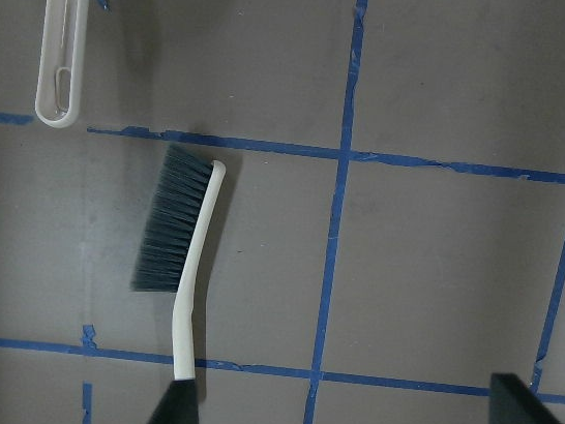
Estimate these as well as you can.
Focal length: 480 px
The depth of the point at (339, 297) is forty-nine centimetres.
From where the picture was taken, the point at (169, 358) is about fifty-two centimetres away.
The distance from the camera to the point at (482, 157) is forty-six centimetres.
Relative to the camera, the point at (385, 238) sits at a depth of forty-eight centimetres.
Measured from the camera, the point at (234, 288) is fifty centimetres away.
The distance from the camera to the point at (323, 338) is fifty-one centimetres.
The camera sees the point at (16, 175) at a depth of forty-nine centimetres.
